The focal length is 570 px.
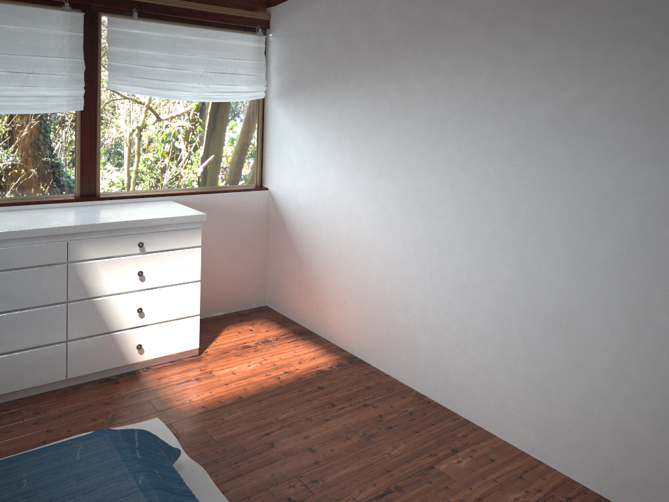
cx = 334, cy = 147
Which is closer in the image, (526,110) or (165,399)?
(526,110)

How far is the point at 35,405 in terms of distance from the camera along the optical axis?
2861mm

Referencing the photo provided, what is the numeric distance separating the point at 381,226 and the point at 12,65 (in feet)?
7.72

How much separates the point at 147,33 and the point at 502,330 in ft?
9.26

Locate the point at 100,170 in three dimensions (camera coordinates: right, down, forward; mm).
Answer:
(-1532, 149, 3730)

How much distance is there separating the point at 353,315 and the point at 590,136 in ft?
6.25

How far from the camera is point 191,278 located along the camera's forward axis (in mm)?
3412

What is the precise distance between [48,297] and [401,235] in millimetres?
1900

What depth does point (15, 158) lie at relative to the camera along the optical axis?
11.3 feet

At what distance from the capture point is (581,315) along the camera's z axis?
2385 millimetres

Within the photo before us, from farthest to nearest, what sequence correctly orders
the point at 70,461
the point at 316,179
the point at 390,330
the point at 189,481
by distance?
the point at 316,179, the point at 390,330, the point at 189,481, the point at 70,461

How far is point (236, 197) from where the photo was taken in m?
4.22

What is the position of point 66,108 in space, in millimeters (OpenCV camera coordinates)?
(-1650, -242, 3516)

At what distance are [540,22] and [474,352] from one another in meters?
1.62

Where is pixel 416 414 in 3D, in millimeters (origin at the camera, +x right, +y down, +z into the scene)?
(418, 1360, 2909)

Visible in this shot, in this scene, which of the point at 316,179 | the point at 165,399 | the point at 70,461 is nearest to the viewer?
the point at 70,461

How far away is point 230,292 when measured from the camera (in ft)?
13.9

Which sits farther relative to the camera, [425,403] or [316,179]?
[316,179]

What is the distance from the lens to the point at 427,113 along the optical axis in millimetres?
3073

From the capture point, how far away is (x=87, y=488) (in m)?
1.81

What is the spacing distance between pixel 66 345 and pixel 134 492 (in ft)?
4.76

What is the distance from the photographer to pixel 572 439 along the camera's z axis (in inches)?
95.4
